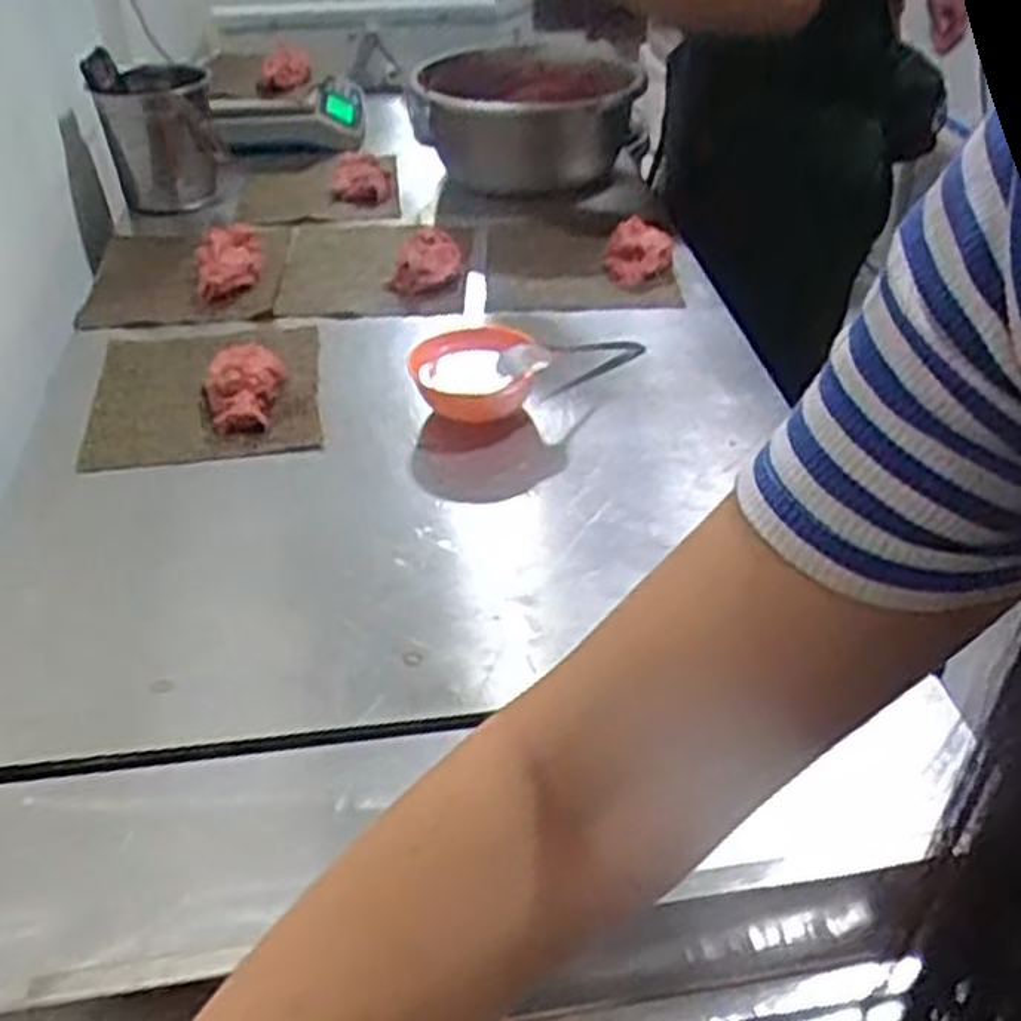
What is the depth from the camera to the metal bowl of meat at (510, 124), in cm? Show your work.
Opposite edges: (409, 121), (645, 87)
True size parallel to the image plane ≈ 27.9 cm
Size in pixels = √((645 - 409)² + (121 - 87)²) = 238 px
Focal length ≈ 1080 px
Distance from the camera = focal length × true size / size in pixels = 1080 × 27.9 / 238 = 126.6 cm
